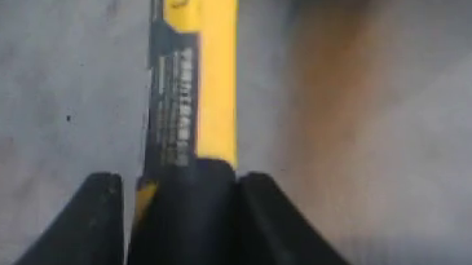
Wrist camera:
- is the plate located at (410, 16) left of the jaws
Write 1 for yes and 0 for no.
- 0
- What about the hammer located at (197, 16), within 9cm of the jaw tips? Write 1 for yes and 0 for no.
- 1
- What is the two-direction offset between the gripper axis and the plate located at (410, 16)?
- right 5.6cm and up 2.5cm
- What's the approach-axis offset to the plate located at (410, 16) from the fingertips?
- 4.5cm
